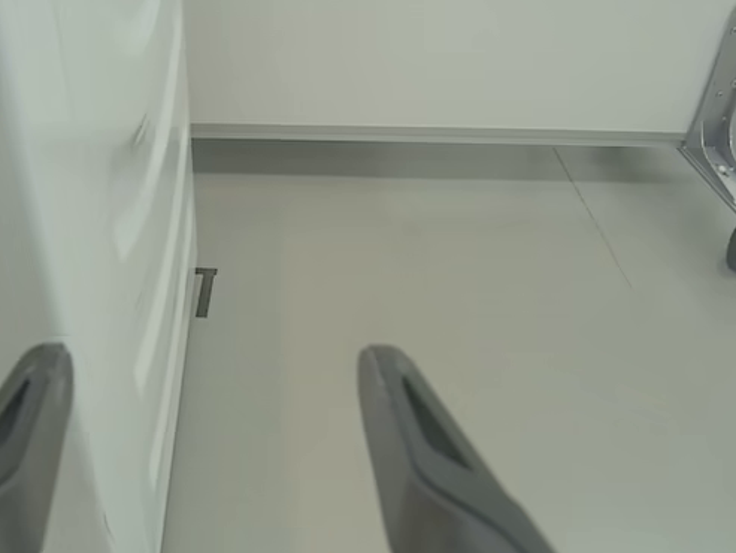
the depth at the spot at (688, 60)?
The depth of the spot at (688, 60) is 0.848 m.

Along the viewing direction, how far away is the spot at (360, 91)?
Seen from the camera, the spot at (360, 91) lies at a depth of 0.833 m.

How far is the spot at (669, 493) from where the picture was taken?
From the viewpoint of this photo, the spot at (669, 493) is 0.590 m away.

Along the viewing direction, how far away is the spot at (678, 103)?
The spot at (678, 103) is at a depth of 0.883 m.

